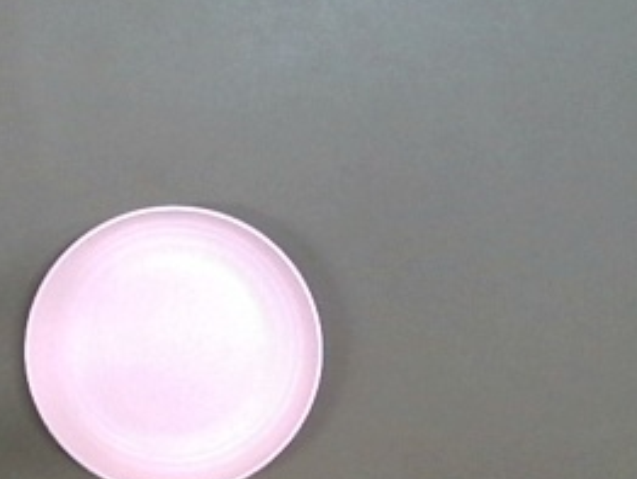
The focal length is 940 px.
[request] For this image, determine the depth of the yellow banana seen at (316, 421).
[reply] I don't see any yellow banana in this image.
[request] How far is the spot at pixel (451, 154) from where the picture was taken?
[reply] 64.7 cm or so.
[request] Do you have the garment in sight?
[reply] No.
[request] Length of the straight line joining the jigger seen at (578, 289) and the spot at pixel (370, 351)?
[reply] This photo doesn't show any jigger.
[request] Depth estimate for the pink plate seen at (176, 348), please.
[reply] 62.8 cm or so.
